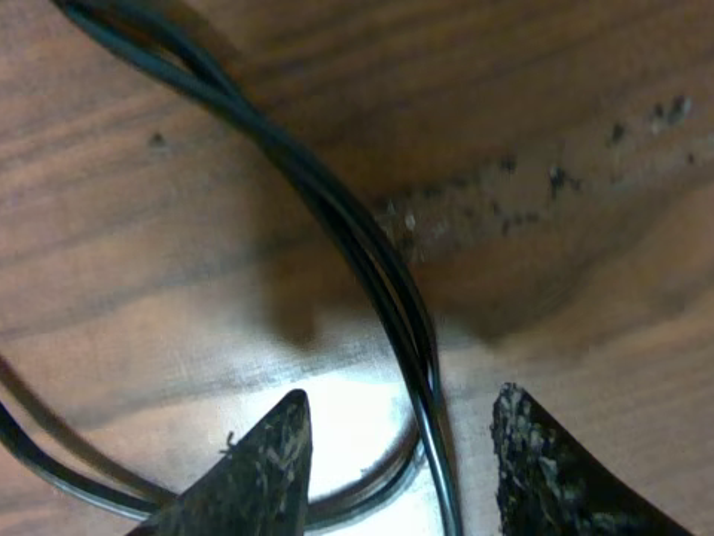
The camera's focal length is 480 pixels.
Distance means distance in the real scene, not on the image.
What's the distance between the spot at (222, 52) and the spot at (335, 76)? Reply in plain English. I get 1.0 inches.
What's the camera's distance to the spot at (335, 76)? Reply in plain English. It's 4.1 inches away.
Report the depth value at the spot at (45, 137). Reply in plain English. The spot at (45, 137) sits about 4.3 inches away.
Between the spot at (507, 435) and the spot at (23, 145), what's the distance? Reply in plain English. I'd say 4.6 inches.
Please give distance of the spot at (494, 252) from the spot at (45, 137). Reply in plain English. approx 4.0 inches
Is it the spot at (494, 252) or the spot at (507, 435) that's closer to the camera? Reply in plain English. It's the spot at (507, 435).
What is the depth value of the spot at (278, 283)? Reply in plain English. It's roughly 4.5 inches from the lens.
